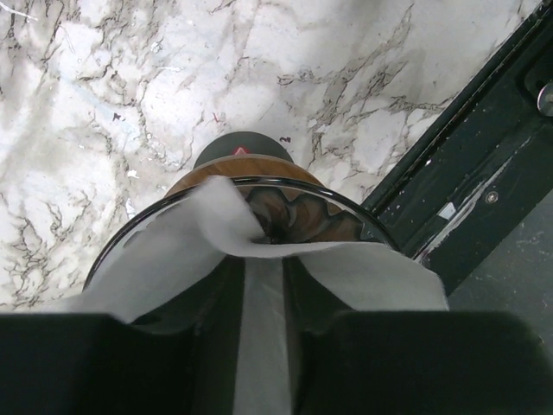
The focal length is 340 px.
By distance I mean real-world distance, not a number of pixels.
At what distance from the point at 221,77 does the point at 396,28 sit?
5.73 inches

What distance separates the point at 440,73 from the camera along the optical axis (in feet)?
0.933

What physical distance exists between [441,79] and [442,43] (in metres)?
0.028

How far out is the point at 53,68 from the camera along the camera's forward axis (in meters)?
0.253

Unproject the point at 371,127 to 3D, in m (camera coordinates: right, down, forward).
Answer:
(0.080, -0.073, 0.293)

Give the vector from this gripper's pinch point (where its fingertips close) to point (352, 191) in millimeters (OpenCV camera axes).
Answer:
(74, -37, 160)

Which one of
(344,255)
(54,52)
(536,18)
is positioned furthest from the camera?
(536,18)

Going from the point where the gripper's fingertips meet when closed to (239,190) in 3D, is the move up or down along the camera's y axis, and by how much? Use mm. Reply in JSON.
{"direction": "up", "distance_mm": 25}

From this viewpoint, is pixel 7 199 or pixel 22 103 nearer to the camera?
pixel 22 103

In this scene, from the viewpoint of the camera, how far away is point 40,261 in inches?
11.83

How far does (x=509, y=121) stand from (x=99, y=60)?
1.149 feet

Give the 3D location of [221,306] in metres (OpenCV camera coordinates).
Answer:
(-0.014, 0.024, 0.084)

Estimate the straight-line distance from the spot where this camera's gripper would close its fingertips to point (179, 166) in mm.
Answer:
168

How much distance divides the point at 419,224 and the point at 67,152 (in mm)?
320

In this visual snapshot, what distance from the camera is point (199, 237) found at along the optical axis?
0.118 metres

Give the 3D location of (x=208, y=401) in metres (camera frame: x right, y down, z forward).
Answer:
(-0.014, 0.039, 0.068)

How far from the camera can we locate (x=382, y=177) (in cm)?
30.9

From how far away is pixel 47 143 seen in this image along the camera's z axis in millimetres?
270

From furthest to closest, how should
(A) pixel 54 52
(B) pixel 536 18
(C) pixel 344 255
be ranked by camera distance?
(B) pixel 536 18 > (A) pixel 54 52 > (C) pixel 344 255

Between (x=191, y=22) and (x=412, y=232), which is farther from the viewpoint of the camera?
(x=412, y=232)

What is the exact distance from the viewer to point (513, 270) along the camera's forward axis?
35.5 cm

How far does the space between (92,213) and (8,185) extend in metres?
0.068

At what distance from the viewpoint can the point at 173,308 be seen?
8.2 centimetres

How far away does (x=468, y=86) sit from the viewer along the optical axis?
292 millimetres

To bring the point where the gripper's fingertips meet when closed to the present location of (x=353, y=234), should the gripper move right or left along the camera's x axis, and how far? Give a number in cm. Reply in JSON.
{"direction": "right", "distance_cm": 3.2}

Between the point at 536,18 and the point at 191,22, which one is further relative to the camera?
the point at 536,18

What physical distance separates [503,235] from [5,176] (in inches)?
18.07
